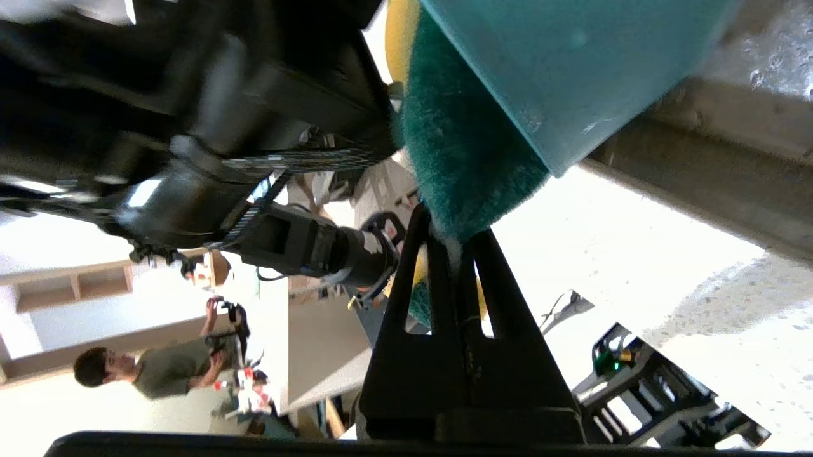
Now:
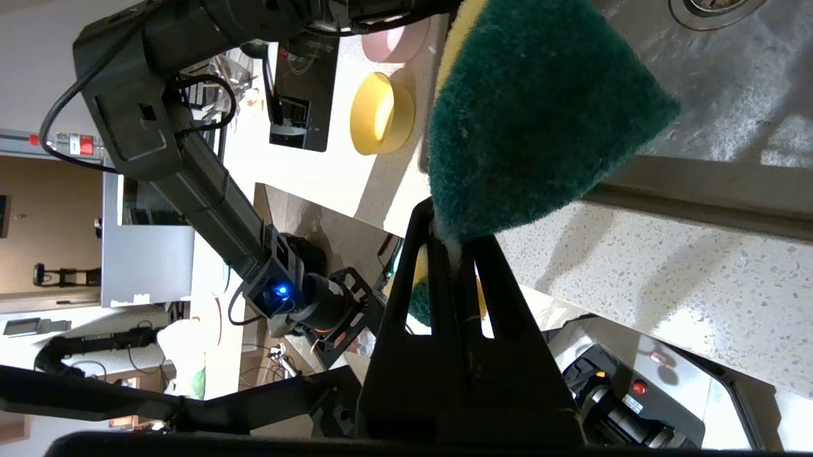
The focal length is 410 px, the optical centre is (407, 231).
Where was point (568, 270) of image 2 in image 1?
[703, 333]
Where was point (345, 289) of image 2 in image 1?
[384, 243]
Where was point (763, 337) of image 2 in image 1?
out of view
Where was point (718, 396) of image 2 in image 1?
out of view
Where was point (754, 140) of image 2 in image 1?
out of view
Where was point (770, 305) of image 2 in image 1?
out of view
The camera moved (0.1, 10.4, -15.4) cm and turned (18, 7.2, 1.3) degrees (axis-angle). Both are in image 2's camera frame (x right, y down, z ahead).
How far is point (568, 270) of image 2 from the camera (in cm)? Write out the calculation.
Same point in image 1: (703, 333)
Lens distortion: small
Without the rotation = (703, 333) rotated by (-18, -7.2, -1.3) degrees = (667, 464)
Parallax in y = 464 - 270 = 194 px
Pixels from centre = 464 - 231 = 233 px
Depth = (focal length * move down - pixels from centre * move ahead) / parallax = (410 * 10.4 - 233 * (-15.4)) / 194 = (4264 - (-3588.2)) / 194 = 7852.2 / 194 = 40.5 cm
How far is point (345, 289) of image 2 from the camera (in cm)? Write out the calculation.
Same point in image 1: (384, 243)
Lens distortion: small
Without the rotation = (384, 243) rotated by (-18, -7.2, -1.3) degrees = (330, 380)
Parallax in y = 380 - 289 = 91 px
Pixels from centre = 380 - 231 = 149 px
Depth = (focal length * move down - pixels from centre * move ahead) / parallax = (410 * 10.4 - 149 * (-15.4)) / 91 = (4264 - (-2294.6)) / 91 = 6558.6 / 91 = 72.1 cm
